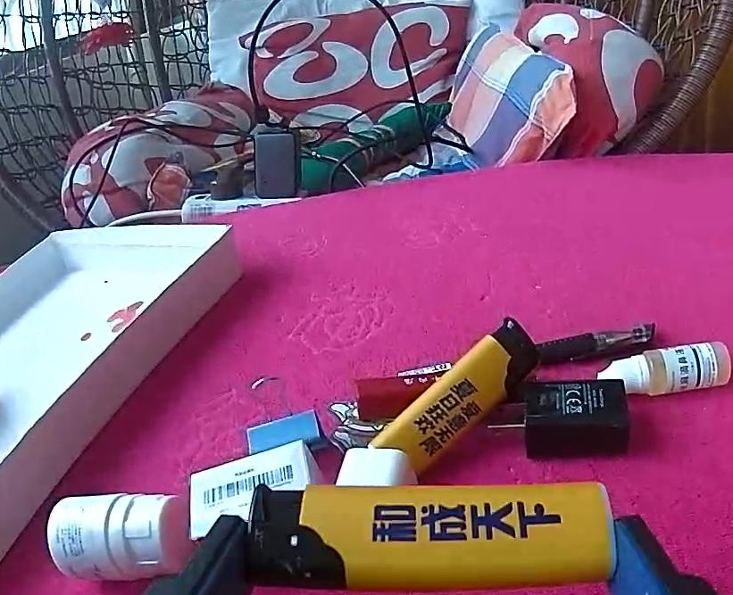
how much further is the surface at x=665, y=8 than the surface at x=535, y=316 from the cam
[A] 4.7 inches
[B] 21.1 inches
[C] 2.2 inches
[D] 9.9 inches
[D] 9.9 inches
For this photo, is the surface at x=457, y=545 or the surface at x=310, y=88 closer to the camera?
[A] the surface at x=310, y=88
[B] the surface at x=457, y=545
[B] the surface at x=457, y=545
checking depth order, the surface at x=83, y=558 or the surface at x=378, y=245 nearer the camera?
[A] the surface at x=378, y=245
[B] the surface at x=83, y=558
[B] the surface at x=83, y=558
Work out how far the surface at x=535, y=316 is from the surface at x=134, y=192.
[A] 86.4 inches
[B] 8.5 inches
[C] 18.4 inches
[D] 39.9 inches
[C] 18.4 inches
